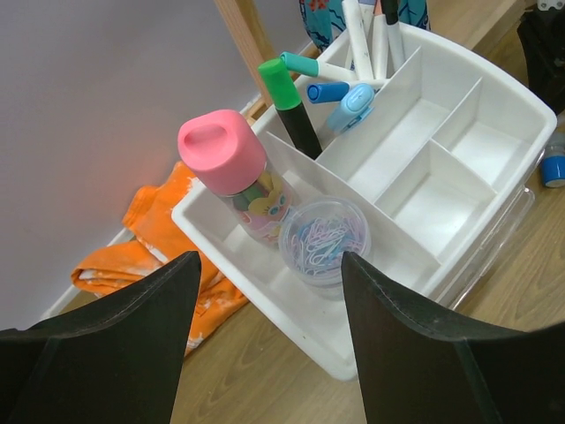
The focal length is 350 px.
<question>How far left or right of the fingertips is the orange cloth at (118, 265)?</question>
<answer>Left: 23.6 cm</answer>
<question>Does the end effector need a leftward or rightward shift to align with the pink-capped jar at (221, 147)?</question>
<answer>Left</answer>
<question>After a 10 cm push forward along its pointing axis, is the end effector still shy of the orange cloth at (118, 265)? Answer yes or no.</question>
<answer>Yes</answer>
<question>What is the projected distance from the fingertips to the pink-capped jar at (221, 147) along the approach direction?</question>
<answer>6.4 cm</answer>
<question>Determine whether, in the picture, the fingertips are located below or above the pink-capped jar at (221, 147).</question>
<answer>Below</answer>
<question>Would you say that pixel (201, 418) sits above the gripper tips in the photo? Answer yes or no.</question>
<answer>No</answer>
